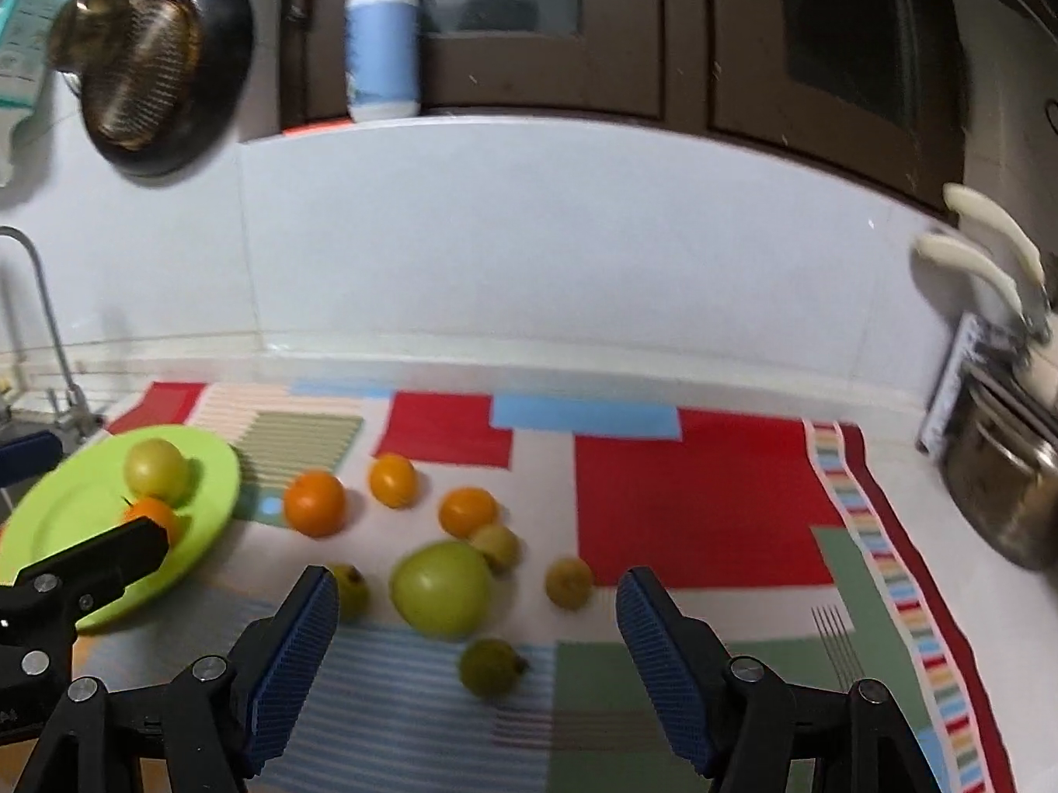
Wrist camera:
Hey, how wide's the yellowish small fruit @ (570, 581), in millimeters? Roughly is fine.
26

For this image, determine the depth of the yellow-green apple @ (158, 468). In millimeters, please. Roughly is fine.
273

